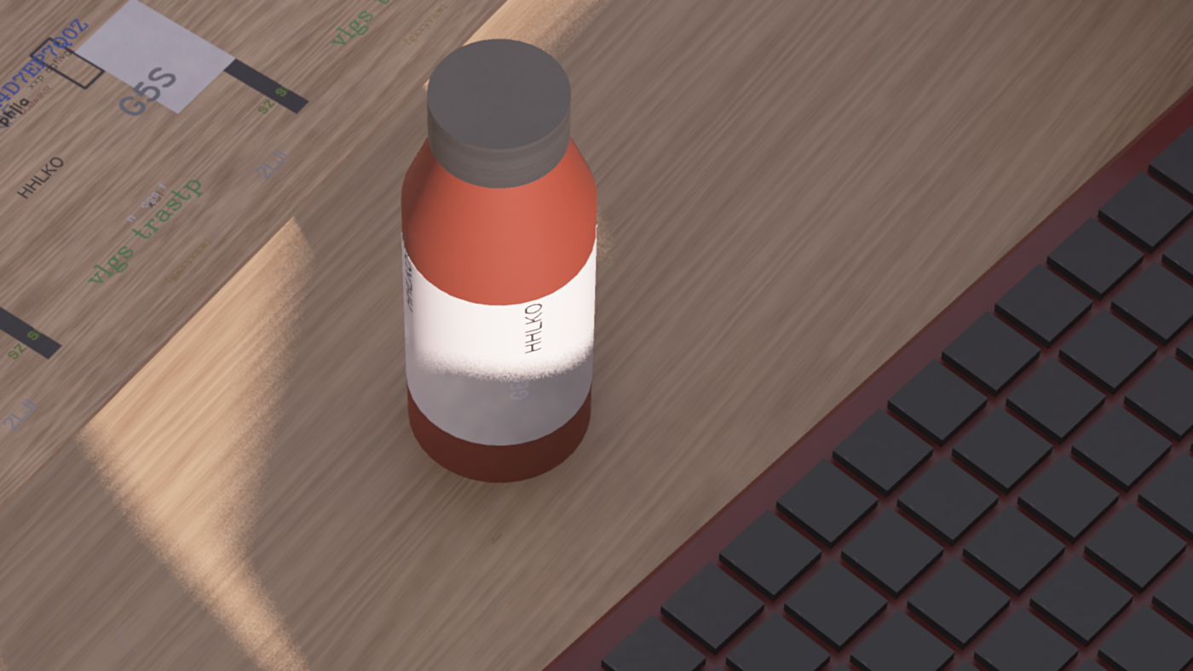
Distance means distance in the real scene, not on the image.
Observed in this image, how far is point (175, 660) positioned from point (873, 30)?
0.804 ft

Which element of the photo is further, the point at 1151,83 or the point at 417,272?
the point at 1151,83

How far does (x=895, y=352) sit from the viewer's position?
92.9 cm

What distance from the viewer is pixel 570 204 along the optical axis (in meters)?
0.86

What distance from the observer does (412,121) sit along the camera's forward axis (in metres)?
0.98

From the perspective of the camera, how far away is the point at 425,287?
872 millimetres

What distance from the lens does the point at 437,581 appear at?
35.58 inches

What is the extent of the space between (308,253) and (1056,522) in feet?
0.62

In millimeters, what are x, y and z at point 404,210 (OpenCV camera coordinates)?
(-41, -27, 866)

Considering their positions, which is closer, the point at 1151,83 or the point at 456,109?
the point at 456,109

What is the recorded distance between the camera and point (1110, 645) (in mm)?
877

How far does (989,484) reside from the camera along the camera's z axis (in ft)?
2.97

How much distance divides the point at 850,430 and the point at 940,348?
1.25 inches

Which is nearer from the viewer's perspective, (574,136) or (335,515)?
(335,515)

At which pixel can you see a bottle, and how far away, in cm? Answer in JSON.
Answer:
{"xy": [498, 267], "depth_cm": 85.7}

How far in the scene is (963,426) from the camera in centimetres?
91.4

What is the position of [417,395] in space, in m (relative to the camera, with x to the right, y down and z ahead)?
(-0.040, 0.013, 0.910)

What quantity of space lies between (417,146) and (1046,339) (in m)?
0.16
